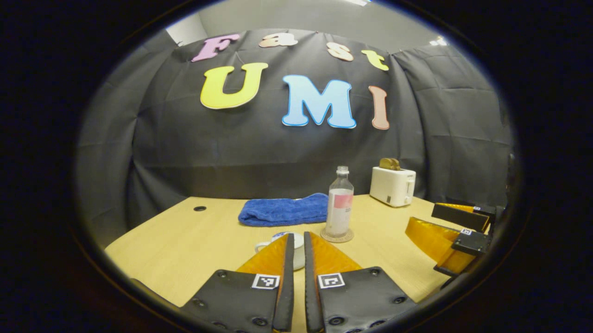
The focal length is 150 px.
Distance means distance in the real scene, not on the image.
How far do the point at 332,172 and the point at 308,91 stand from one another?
19.94 inches

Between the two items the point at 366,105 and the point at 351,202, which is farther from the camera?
the point at 366,105

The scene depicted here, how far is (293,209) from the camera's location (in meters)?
0.518

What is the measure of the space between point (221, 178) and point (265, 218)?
0.370 meters

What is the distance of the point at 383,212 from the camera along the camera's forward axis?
50.5 centimetres

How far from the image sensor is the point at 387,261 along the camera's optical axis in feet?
0.730

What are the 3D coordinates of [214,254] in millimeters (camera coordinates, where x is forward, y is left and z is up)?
(259, 198, -229)

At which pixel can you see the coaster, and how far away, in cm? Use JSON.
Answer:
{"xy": [337, 237], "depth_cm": 35.9}

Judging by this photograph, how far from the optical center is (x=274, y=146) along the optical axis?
692 millimetres

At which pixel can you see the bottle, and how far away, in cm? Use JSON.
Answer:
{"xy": [339, 203], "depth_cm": 34.4}

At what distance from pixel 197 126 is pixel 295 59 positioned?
0.728m

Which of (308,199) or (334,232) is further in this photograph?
(308,199)

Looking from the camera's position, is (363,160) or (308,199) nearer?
(308,199)

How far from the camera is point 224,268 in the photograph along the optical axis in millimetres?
216

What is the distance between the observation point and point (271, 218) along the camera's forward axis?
1.522 ft

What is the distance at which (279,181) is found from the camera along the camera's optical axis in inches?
27.97

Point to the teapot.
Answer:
(264,245)

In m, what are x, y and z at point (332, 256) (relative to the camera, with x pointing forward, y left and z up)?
(0.092, -0.027, -0.074)

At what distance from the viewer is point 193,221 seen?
0.402 meters

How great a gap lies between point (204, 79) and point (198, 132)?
15.68 inches
